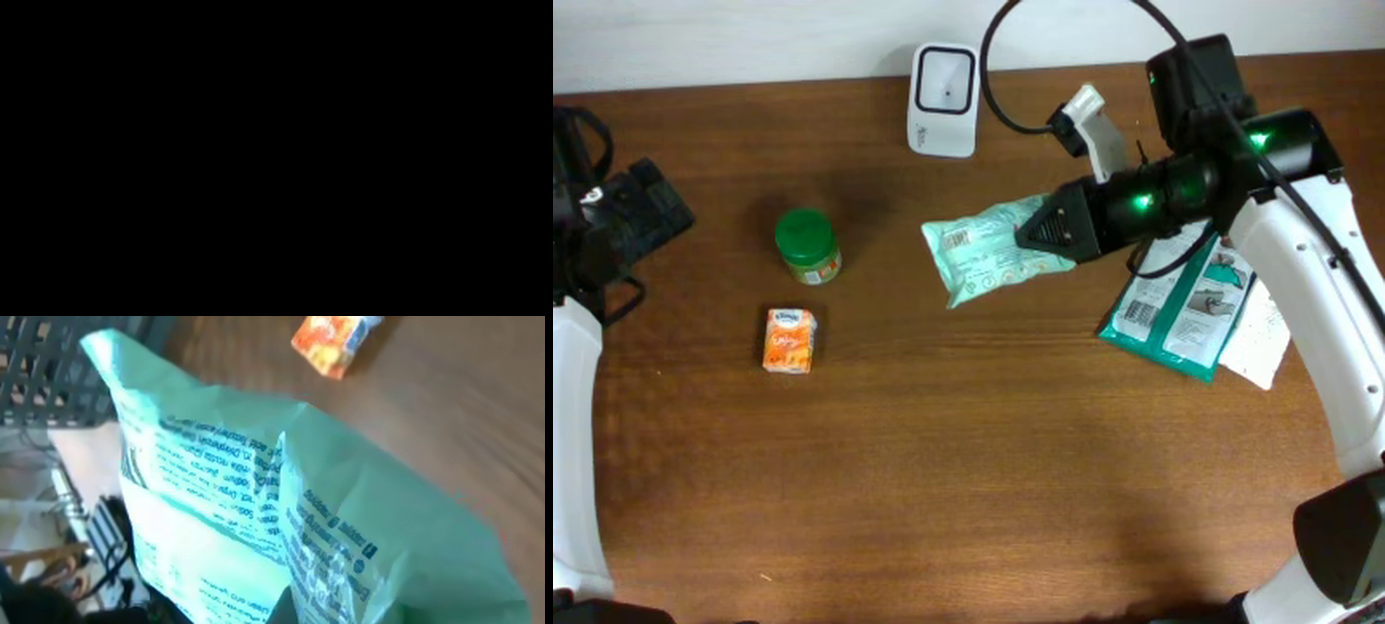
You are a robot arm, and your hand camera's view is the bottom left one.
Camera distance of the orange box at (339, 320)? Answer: ~41.3 centimetres
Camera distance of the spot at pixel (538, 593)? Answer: ~31.2 centimetres
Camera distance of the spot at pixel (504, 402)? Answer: ~33.4 centimetres
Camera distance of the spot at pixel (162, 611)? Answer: ~56.4 centimetres
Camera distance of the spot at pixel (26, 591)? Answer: ~50.0 centimetres
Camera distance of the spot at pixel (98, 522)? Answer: ~69.4 centimetres
